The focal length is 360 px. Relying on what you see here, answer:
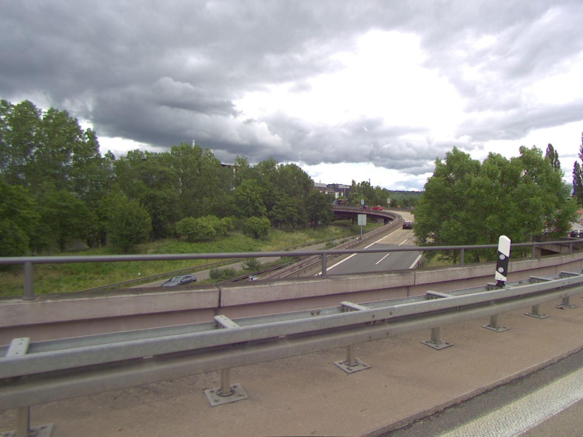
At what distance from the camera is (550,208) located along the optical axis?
53.7 ft

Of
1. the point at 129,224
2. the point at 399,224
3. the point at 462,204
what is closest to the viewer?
the point at 462,204

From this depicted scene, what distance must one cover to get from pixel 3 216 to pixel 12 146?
21957 millimetres

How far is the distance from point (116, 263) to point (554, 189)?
1831 inches

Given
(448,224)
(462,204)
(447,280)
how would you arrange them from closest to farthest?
(447,280)
(448,224)
(462,204)

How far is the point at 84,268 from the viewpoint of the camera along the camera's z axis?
1792 inches

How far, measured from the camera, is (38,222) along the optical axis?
51.7 metres

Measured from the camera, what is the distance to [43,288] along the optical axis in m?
37.7

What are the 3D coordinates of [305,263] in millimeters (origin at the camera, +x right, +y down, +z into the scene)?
(1385, 4026, 33254)

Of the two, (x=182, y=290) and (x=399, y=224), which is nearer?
(x=182, y=290)

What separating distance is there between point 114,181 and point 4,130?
16.5 m

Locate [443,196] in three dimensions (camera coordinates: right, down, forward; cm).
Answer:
(857, -115, 1969)

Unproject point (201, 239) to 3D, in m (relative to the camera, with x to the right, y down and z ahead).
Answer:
(-16.92, 3.93, 69.07)

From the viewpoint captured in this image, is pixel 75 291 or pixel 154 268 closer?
pixel 75 291

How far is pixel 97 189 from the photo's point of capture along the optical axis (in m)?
61.9

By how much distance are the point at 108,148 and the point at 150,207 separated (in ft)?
45.8

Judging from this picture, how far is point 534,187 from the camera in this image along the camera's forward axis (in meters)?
16.3

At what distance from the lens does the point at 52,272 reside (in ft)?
141

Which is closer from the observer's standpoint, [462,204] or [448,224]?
[448,224]

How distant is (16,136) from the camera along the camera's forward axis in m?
52.2

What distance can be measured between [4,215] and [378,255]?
4092 cm

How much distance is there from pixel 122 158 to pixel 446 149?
214 feet

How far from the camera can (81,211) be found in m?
55.6
